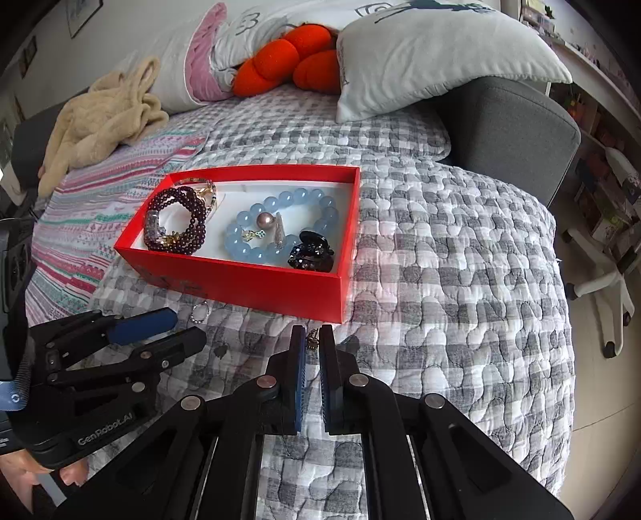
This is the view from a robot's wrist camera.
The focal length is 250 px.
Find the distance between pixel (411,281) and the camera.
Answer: The depth is 17.0 centimetres.
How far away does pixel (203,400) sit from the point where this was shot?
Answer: I'd estimate 6.5 centimetres.
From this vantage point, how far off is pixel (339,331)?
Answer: Approximately 15.5 centimetres.
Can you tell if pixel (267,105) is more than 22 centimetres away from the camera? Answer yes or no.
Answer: yes
